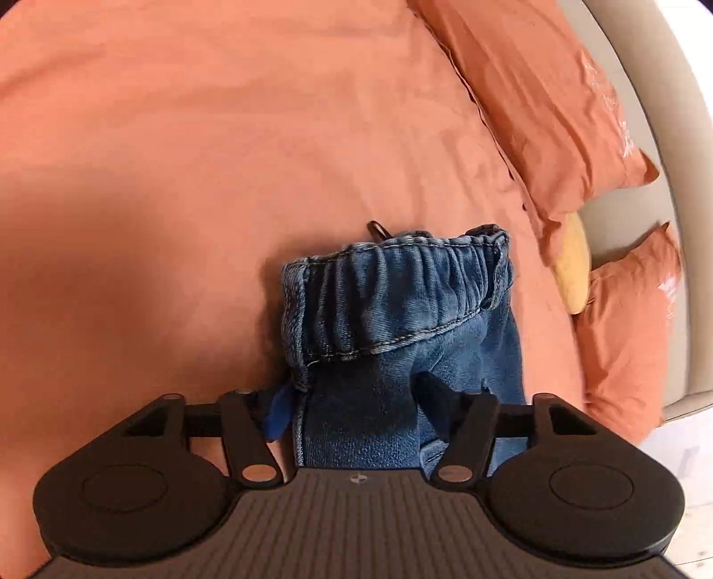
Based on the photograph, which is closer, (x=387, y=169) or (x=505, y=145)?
(x=387, y=169)

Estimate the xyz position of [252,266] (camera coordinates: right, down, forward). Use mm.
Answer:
(-43, -13, 128)

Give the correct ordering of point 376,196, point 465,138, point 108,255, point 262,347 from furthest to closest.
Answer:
point 465,138 > point 376,196 > point 262,347 > point 108,255

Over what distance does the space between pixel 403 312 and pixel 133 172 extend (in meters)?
0.119

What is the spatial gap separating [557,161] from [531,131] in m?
0.069

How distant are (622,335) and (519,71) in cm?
60.0

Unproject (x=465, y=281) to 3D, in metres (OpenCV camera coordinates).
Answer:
(0.051, -0.008, 0.152)

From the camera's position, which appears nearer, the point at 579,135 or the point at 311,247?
the point at 311,247

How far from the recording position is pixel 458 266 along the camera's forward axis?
15.1cm

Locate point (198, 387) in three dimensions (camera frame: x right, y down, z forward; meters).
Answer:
(-0.057, 0.031, 0.103)

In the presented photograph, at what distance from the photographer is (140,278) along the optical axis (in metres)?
0.094

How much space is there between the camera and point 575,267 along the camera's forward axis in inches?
22.00

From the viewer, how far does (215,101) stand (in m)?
0.122

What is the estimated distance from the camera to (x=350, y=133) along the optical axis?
0.192 meters

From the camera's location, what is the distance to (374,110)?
22.0 centimetres

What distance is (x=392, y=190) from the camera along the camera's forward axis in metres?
0.214

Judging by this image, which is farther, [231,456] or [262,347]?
[262,347]

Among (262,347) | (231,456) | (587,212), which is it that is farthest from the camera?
(587,212)

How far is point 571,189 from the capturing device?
47.6 centimetres

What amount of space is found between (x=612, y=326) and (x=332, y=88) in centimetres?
74.1

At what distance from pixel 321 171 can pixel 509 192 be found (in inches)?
14.90

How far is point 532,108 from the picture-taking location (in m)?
0.434

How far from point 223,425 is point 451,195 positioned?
0.271 m
